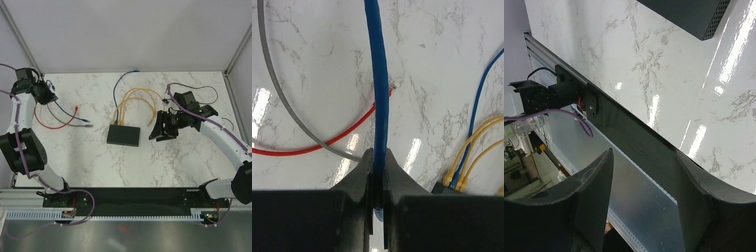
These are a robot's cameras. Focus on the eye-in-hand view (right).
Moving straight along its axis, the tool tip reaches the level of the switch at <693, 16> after 16 centimetres.
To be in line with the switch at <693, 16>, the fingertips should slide 6 centimetres right.
